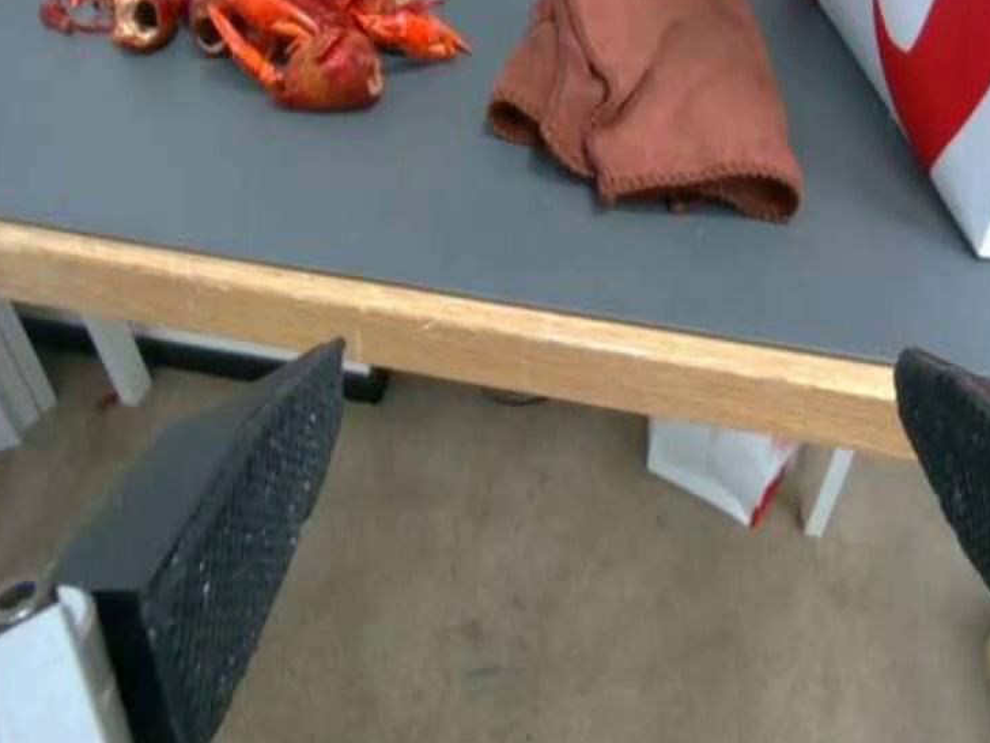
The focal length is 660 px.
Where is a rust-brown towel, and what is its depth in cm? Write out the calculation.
Position in the image: (638, 74)
Edges: (508, 63), (783, 108)
Size in pixels = √((783 − 508)² + (108 − 63)²) = 279 px
Actual size ≈ 13.2 cm
Depth = focal length × actual size / size in pixels = 660 × 13.2 / 279 = 31.2 cm
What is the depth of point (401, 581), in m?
0.978
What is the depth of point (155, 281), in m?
0.246
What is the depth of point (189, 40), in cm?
35.9
